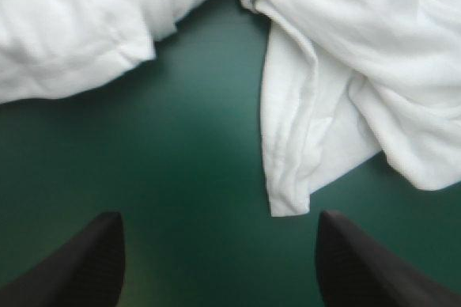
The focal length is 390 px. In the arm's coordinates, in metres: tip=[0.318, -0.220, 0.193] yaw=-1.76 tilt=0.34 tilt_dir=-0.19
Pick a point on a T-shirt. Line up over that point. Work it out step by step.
T-shirt: pixel (349, 69)
Going straight down, the gripper lands at: (221, 184)
Gap right in the picture ≈ 0.076 m
Gap up in the picture ≈ 0.065 m
Picture right, in the arm's axes = (cos(yaw), sin(yaw)) = (cos(-1.76), sin(-1.76)) = (-0.188, -0.982)
Picture up, in the arm's axes = (-sin(yaw), cos(yaw)) = (0.982, -0.188)
Move = gap right · picture right + gap up · picture up = 0.076 · (-0.188, -0.982) + 0.065 · (0.982, -0.188) = (0.050, -0.087) m
New position = tip + move = (0.318, -0.220) + (0.050, -0.087) = (0.368, -0.307) m
Length of the move = √(0.050² + (-0.087)²) = 0.100 m
Already lined up (within 0.02 m)? 0.100 ≥ 0.02, so no
